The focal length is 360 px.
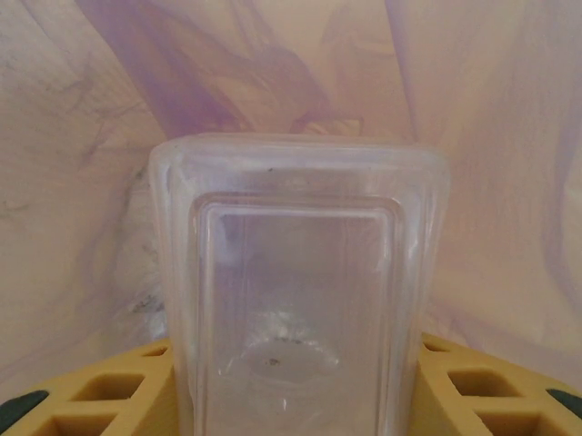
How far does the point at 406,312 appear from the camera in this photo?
0.249 feet

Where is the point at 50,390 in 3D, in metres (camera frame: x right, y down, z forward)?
(-0.043, 0.032, 0.065)

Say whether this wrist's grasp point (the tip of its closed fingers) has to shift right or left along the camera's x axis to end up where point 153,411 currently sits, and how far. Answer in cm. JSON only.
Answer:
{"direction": "left", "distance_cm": 2.4}

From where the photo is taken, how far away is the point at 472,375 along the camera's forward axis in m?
0.068

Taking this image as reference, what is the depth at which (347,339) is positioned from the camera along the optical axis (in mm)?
76

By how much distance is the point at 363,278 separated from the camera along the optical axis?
7.5 cm

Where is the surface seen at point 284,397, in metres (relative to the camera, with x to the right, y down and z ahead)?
(-0.001, 0.038, 0.076)

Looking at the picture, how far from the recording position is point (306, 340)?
7.6cm

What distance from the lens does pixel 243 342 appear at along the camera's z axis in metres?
0.075

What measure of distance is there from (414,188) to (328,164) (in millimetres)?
18

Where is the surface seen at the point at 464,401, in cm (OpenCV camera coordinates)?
(2.9, 3.0, 5.8)

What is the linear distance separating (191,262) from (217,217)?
0.036 ft

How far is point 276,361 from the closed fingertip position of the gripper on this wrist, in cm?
1.9

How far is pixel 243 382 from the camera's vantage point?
75 mm

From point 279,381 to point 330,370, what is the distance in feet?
0.036

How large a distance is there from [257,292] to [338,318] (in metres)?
0.018

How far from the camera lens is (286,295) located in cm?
7.6

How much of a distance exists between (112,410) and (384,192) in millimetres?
63

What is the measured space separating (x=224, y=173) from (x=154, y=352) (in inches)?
1.67

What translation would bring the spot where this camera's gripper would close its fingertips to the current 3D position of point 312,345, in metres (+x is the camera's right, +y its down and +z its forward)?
(0.003, -0.008, -0.018)

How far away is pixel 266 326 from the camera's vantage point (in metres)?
0.076
